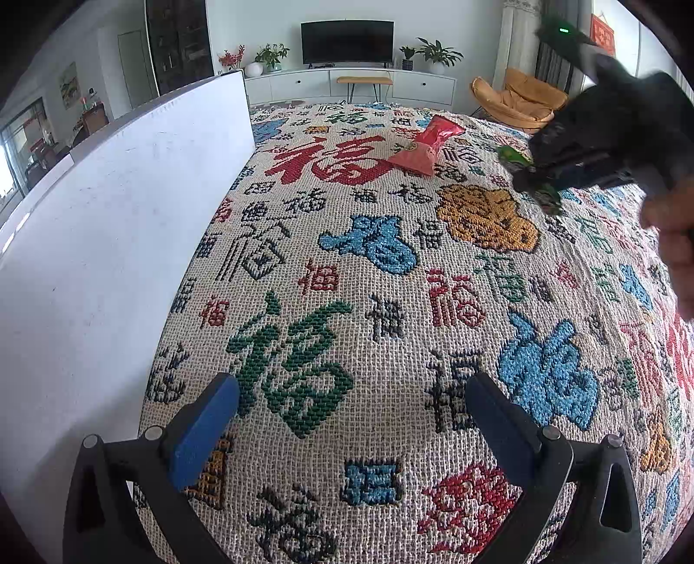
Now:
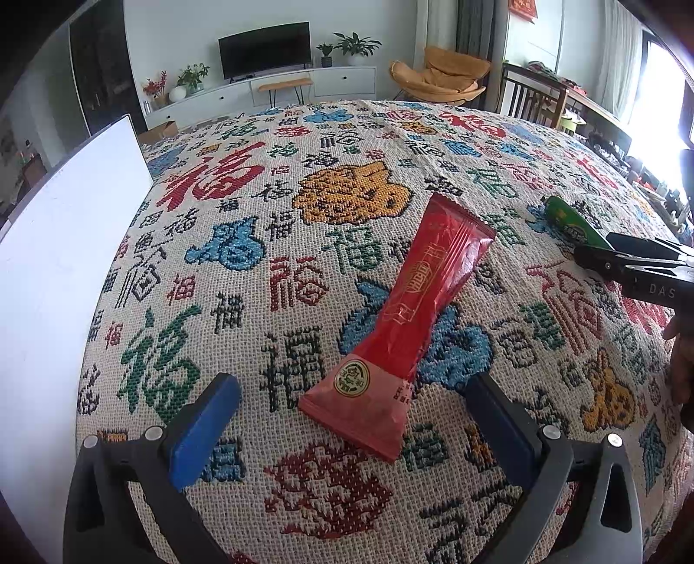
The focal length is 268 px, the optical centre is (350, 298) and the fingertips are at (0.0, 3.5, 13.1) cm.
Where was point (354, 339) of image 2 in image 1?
[510, 367]
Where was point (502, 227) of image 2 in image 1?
[604, 283]
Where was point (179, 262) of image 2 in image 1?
[310, 245]
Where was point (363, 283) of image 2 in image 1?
[513, 314]
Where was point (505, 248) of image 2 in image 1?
[607, 303]
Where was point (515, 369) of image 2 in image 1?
[609, 411]
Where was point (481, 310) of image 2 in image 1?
[593, 357]
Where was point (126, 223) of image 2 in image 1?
[228, 186]
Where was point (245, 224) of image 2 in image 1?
[389, 223]
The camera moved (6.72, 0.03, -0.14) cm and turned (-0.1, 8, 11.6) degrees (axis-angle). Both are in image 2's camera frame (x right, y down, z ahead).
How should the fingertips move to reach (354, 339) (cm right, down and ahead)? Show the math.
Same point in image 1: (510, 367)
Lens distortion: too large to triangulate
Depth by eye ≈ 12.6 cm
Right of the camera = (x − centre x) × depth / focal length = (354 − 350) × 12.6 / 268 = 0.2 cm
Down from the camera = (y − centre y) × depth / focal length = (339 − 298) × 12.6 / 268 = 1.9 cm
Offset = (right, down, depth) − fingertips = (0.2, 1.9, 12.6) − (0.0, 3.5, 13.1) = (0.2, -1.6, -0.5) cm
Between the fingers? maybe
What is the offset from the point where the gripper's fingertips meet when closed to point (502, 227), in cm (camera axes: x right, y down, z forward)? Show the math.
Same point in image 1: (604, 283)
Lens distortion: too large to triangulate
Depth by eye ≈ 17.7 cm
Right of the camera ≈ 11.7 cm
Down from the camera ≈ -5.5 cm
Offset = (right, down, depth) − fingertips = (11.7, -5.5, 17.7) − (0.0, 3.5, 13.1) = (11.7, -9.0, 4.6) cm
Between the fingers? no
